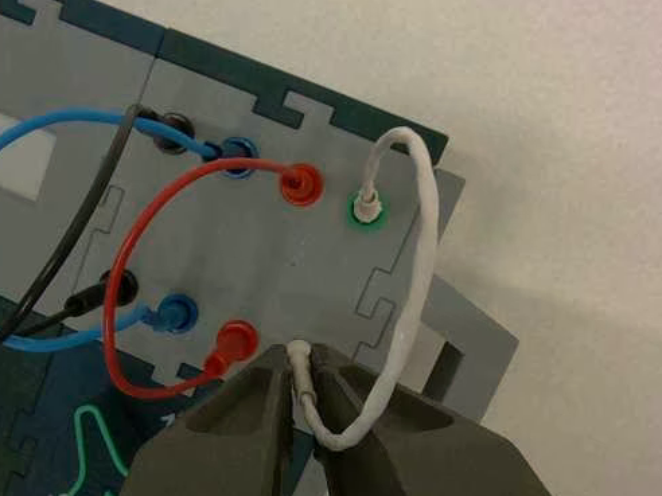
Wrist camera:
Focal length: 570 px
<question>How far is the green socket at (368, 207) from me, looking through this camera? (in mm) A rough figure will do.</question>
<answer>185 mm or so.</answer>
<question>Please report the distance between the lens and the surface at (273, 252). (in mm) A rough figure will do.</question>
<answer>The camera is 194 mm from the surface at (273, 252).</answer>
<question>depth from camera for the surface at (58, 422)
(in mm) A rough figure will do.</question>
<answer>I'd say 201 mm.</answer>
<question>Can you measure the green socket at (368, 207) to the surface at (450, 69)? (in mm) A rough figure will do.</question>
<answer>Around 119 mm.</answer>
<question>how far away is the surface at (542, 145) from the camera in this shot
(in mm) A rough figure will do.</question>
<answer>Maybe 273 mm.</answer>
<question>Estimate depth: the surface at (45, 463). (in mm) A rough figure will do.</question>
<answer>Estimated at 202 mm.</answer>
